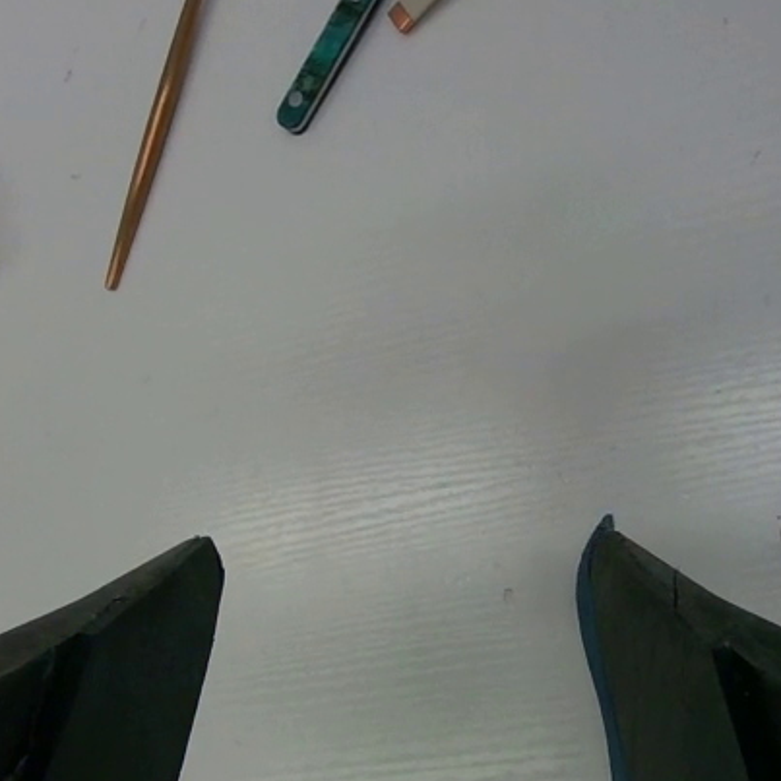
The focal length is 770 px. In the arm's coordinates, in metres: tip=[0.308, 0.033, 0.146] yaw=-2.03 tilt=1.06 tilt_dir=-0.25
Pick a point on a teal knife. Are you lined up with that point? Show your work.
Teal knife: pixel (351, 18)
Where the gripper would land, going straight down: (539, 556)
Error right in the picture ≈ -0.063 m
Error up in the picture ≈ 0.209 m
Picture right, in the arm's axes = (cos(yaw), sin(yaw)) = (cos(-2.03), sin(-2.03)) = (-0.443, -0.896)
Picture up, in the arm's axes = (-sin(yaw), cos(yaw)) = (0.896, -0.443)
Move = error right · picture right + error up · picture up = -0.063 · (-0.443, -0.896) + 0.209 · (0.896, -0.443) = (0.215, -0.036) m
Goal = tip + move = (0.308, 0.033) + (0.215, -0.036) = (0.523, -0.003) m
Length of the move = √(0.215² + (-0.036)²) = 0.218 m
Lined up (within 0.02 m)? 0.218 ≥ 0.02, so no
